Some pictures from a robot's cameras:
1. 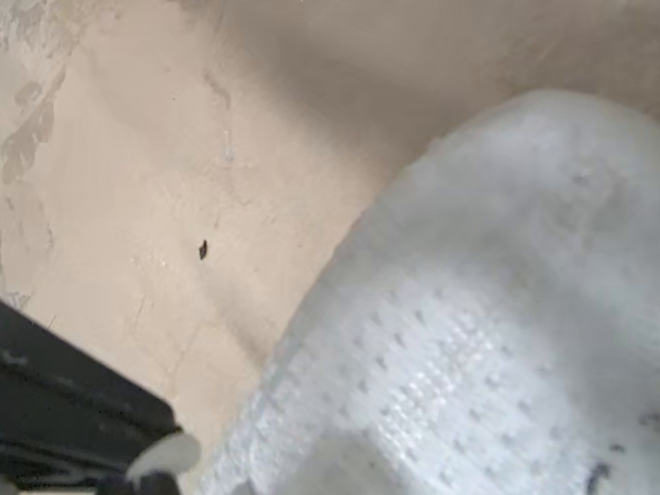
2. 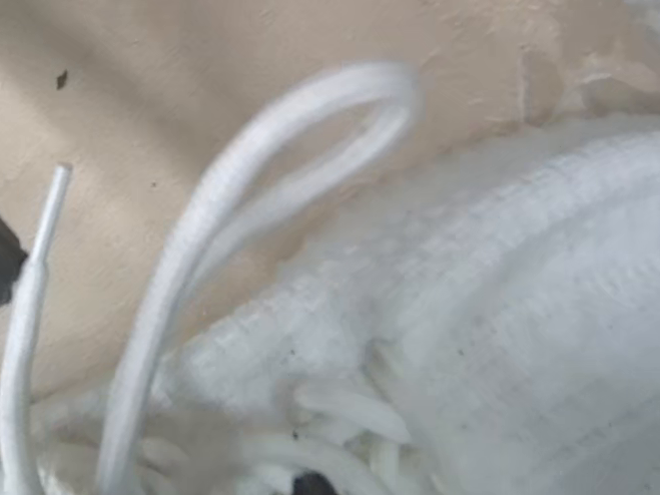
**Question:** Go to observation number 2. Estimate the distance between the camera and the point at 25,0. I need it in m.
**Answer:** 0.189 m

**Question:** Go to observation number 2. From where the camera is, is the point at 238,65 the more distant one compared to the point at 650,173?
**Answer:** yep

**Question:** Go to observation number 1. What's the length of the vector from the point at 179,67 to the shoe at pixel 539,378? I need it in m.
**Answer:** 0.155 m

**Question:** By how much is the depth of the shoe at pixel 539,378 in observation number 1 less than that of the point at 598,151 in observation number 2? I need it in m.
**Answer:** 0.031 m

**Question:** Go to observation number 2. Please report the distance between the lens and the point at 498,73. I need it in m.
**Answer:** 0.188 m

